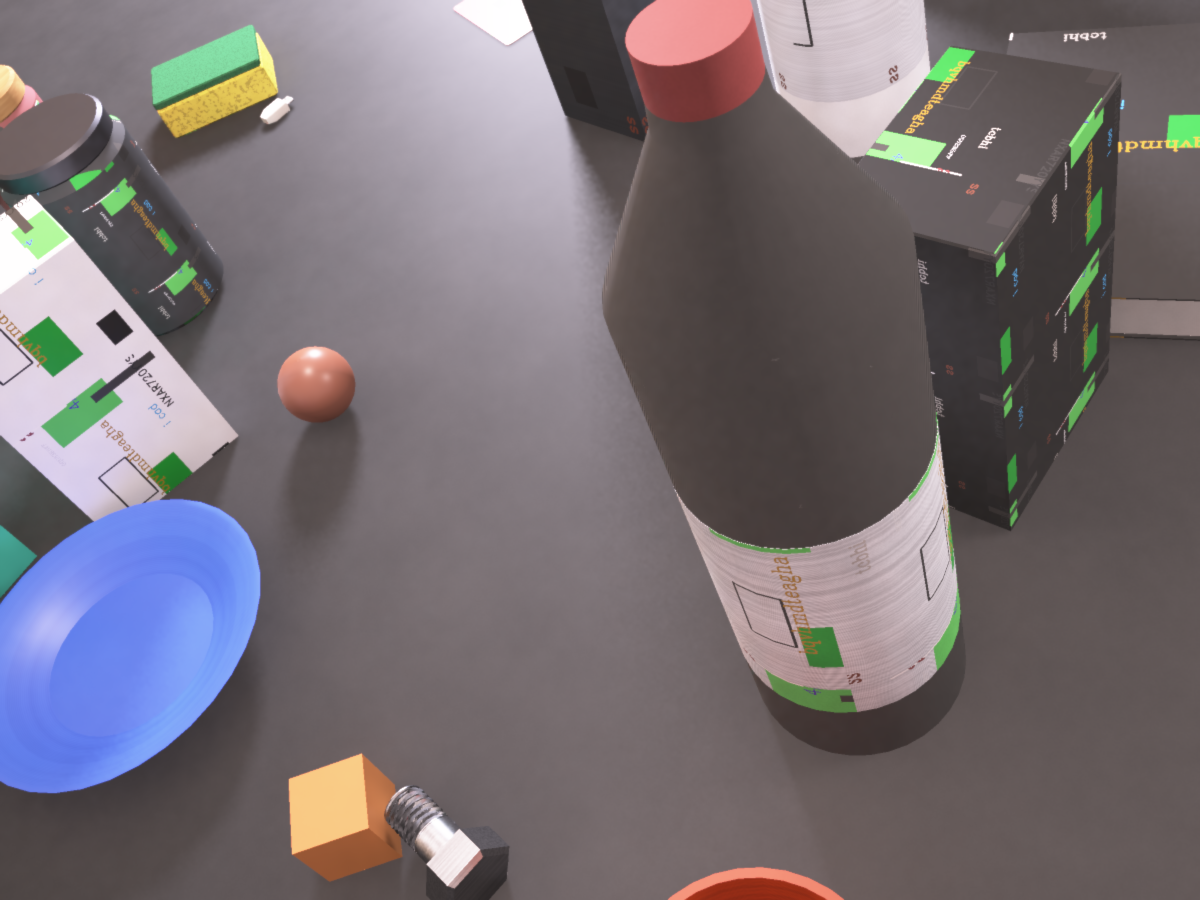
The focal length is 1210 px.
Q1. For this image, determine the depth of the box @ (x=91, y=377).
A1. 24.9in

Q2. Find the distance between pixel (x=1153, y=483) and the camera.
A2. 20.6in

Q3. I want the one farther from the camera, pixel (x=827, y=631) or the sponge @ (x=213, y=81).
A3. the sponge @ (x=213, y=81)

